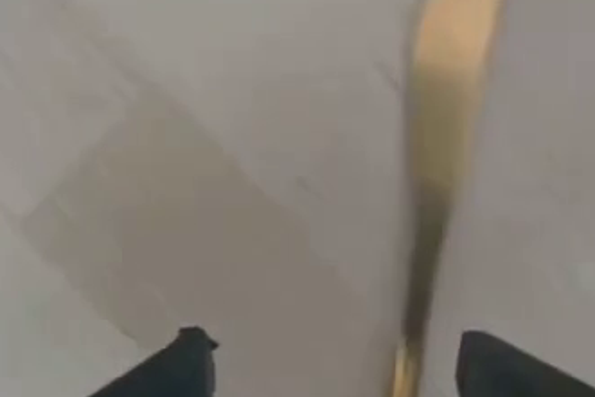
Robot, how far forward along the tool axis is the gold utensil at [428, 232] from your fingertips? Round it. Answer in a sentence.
Only counting the approach direction, the gold utensil at [428, 232] is forward of the fingertip plane by 3 cm.
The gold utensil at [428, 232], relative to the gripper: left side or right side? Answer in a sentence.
The side of the gripper that the gold utensil at [428, 232] is on is the right.
